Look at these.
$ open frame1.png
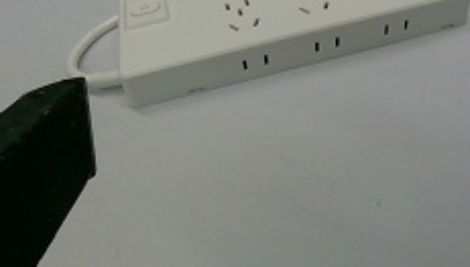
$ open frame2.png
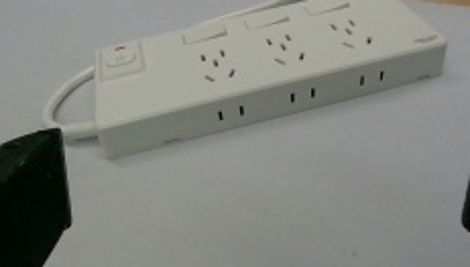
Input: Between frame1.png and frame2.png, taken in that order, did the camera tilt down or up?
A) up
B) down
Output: A
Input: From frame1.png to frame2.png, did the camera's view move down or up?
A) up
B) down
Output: A
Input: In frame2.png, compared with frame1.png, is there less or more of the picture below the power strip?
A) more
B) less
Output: B
